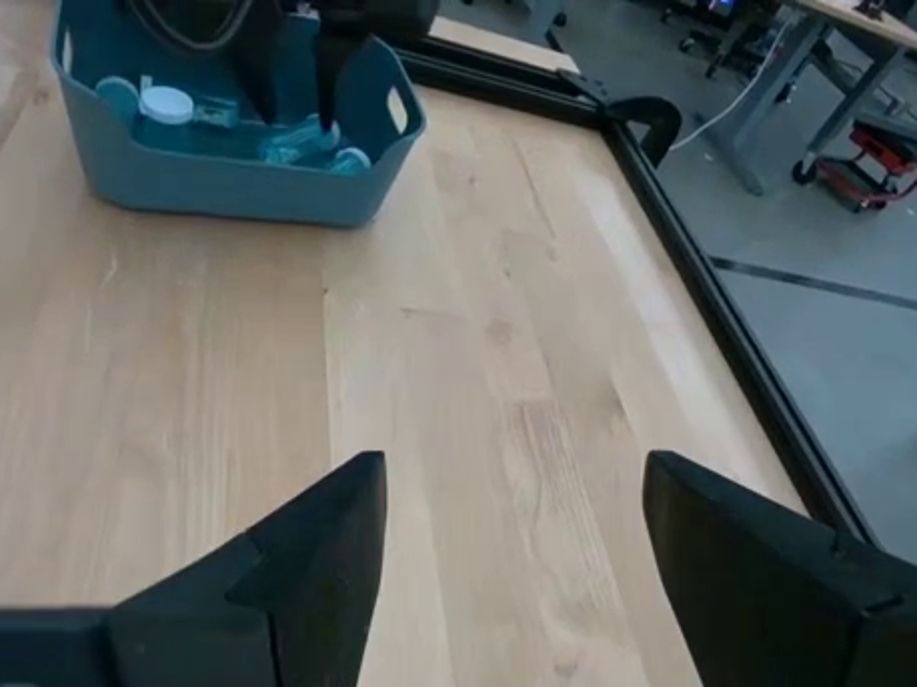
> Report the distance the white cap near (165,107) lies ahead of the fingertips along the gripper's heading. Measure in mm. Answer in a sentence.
The along-axis distance from the fingertips to the white cap near (165,107) works out to 288mm.
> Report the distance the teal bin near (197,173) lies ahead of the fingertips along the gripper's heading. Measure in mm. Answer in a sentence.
The along-axis distance from the fingertips to the teal bin near (197,173) works out to 290mm.
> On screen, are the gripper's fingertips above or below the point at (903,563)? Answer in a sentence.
The gripper's fingertips appear above the point at (903,563) in the image.
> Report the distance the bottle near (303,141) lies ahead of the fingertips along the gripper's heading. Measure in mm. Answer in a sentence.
The along-axis distance from the fingertips to the bottle near (303,141) works out to 371mm.
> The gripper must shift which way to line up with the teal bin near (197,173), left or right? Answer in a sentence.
Relative to my fingers, the teal bin near (197,173) is on my left.
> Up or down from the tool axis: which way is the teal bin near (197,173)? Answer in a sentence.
In the end effector's frame, the vertical direction toward the teal bin near (197,173) is up.
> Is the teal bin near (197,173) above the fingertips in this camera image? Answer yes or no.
Yes.
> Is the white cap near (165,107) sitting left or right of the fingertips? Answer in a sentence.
To reach the white cap near (165,107), the hand has to go left.
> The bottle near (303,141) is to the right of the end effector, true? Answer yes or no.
no
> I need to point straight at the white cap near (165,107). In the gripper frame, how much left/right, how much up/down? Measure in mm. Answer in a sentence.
To line the gripper up with the white cap near (165,107) in its own frame, it should move 170mm left and 64mm up.
